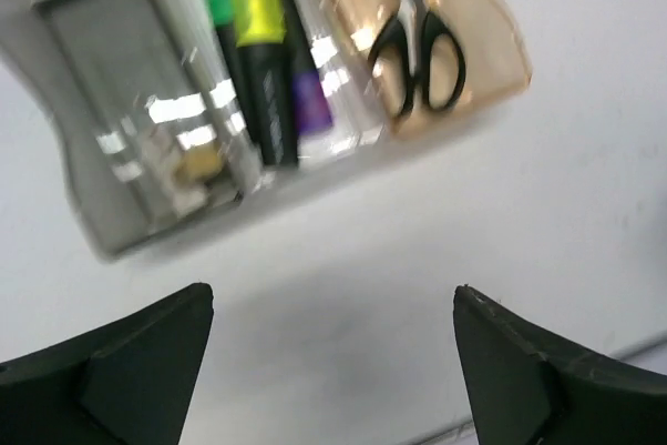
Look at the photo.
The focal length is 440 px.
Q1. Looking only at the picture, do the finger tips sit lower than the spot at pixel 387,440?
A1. No

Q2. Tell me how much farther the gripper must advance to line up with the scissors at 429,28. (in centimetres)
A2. 19.4 cm

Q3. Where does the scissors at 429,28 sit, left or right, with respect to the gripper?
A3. Right

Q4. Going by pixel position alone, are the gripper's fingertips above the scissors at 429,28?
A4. No

